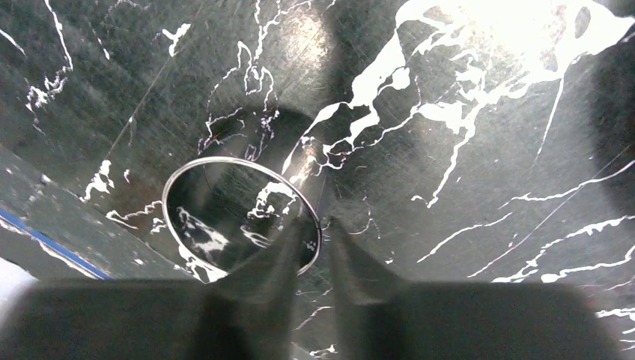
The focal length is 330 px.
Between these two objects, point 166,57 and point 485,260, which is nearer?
point 166,57

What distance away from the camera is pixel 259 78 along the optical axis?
13.6 centimetres

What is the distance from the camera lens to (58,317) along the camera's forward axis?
32mm

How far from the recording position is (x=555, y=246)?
0.158 meters

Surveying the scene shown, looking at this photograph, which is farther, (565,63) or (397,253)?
(397,253)

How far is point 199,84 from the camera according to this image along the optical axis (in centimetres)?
14.2

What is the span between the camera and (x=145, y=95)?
0.492 ft

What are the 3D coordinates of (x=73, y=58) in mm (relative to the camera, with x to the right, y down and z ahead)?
(-111, -56, 146)

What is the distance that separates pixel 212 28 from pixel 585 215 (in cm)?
18.1

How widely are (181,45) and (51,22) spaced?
0.059m

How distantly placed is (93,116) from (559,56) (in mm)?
204

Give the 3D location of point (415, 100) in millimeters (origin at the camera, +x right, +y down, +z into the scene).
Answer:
(39, -33, 130)

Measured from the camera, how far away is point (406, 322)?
0.032 metres

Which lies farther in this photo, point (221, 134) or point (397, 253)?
point (397, 253)

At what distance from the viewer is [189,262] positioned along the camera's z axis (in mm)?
216

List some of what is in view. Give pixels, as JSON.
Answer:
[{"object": "ring", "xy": [186, 217]}]

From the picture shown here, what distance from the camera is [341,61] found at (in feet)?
0.413

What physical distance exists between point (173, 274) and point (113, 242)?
46mm
